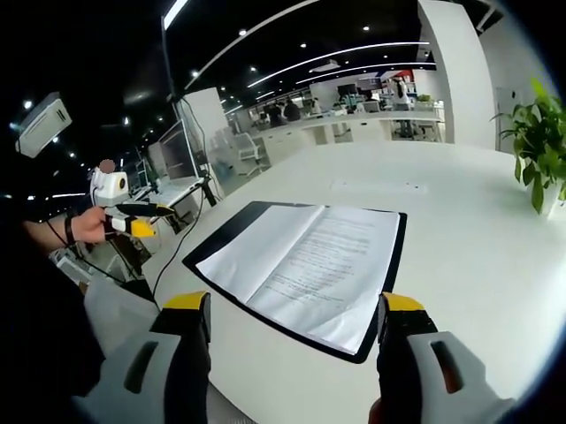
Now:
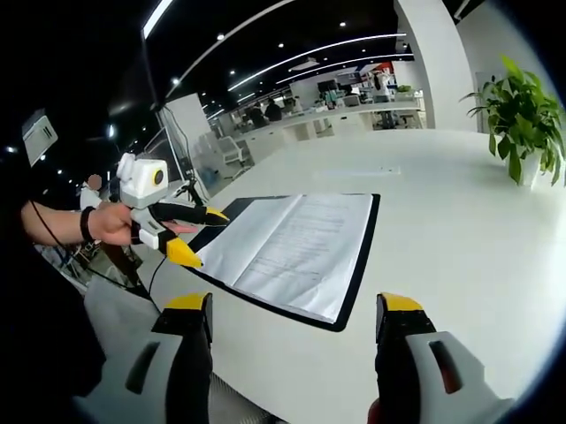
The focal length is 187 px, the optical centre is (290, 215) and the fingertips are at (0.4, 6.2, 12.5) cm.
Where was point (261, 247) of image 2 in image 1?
[279, 263]
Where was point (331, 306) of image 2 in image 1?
[354, 337]
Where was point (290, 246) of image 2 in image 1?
[311, 265]
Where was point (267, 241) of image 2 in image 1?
[286, 256]
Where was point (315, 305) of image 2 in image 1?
[337, 335]
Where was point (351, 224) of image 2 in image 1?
[377, 246]
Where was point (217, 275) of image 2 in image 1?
[230, 288]
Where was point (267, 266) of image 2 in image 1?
[286, 285]
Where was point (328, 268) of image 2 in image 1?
[353, 295]
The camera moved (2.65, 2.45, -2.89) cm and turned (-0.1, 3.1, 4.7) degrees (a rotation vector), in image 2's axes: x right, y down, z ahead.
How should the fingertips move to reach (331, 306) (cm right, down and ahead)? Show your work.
Same point in image 1: (354, 337)
Lens distortion: too large to triangulate
Depth ≈ 21.3 cm
Right of the camera ≈ 5.2 cm
Down from the camera ≈ 11.4 cm
Offset = (right, down, depth) − fingertips = (5.2, 11.4, 21.3) − (0.4, 6.2, 12.5) = (4.8, 5.2, 8.8) cm
Between the fingers? no
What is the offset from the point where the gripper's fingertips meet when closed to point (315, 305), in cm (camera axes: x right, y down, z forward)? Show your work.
Same point in image 1: (337, 335)
Lens distortion: too large to triangulate
Depth ≈ 21.6 cm
Right of the camera ≈ 3.2 cm
Down from the camera ≈ 11.3 cm
Offset = (right, down, depth) − fingertips = (3.2, 11.3, 21.6) − (0.4, 6.2, 12.5) = (2.8, 5.1, 9.1) cm
Between the fingers? no
